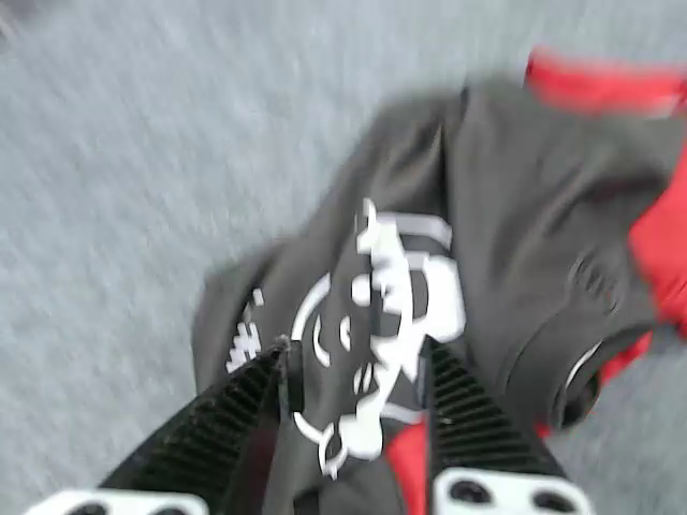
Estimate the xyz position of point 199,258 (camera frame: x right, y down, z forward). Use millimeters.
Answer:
(-69, 3, 255)

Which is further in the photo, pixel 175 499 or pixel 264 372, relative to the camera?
pixel 264 372

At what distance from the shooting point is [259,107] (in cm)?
26.3

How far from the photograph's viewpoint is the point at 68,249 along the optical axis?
257 mm

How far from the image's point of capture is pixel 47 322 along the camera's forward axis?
0.832ft

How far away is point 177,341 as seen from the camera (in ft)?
0.827

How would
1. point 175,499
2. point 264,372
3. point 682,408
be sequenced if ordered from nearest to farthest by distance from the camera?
point 175,499 < point 264,372 < point 682,408

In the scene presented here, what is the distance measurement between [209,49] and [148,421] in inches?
7.81

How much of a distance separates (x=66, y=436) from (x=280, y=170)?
0.175 meters

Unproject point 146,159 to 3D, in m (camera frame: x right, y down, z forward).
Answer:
(-0.099, -0.050, 0.261)

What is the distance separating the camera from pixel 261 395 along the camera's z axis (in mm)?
103

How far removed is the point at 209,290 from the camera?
252 mm

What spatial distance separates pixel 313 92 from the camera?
26.3cm

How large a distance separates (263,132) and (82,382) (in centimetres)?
16.0

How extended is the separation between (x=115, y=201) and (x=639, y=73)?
0.281 metres

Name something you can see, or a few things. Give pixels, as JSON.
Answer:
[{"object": "grey shirt", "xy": [505, 237]}]

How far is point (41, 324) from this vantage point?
0.832 feet

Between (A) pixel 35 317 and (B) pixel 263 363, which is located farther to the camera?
(A) pixel 35 317
